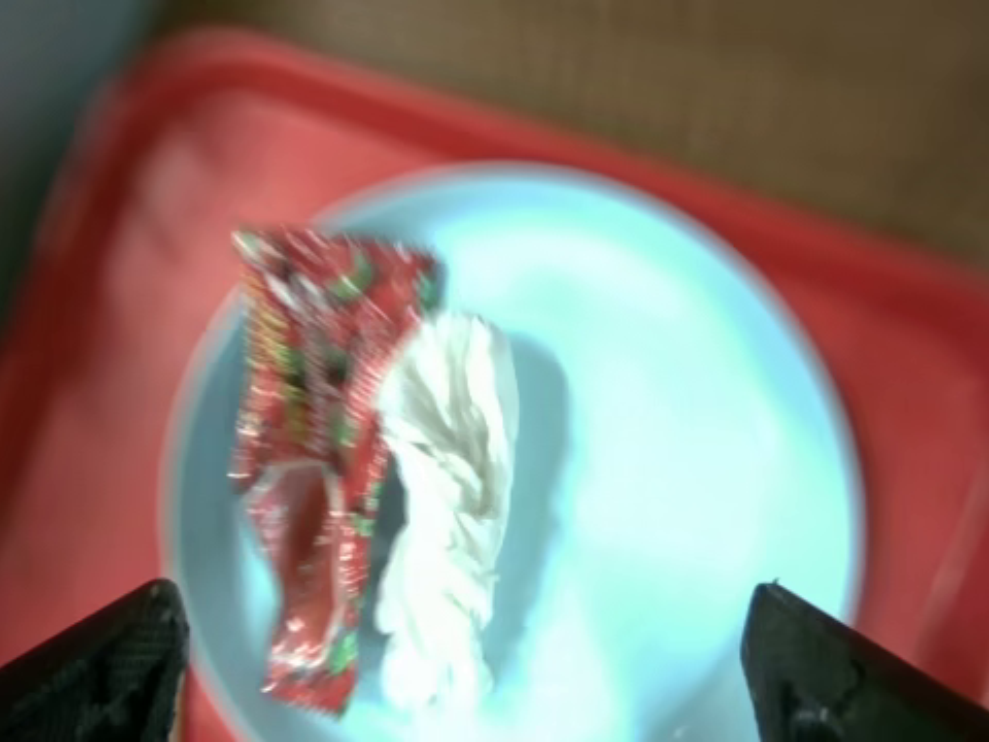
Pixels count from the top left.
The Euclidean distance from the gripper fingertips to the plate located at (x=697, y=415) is 12.1 cm.
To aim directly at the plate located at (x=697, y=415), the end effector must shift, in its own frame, down.
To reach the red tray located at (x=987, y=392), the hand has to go right.
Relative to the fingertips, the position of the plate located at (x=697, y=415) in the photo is higher.
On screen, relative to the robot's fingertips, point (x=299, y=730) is lower.
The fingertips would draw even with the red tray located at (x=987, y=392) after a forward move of 9.0 cm.
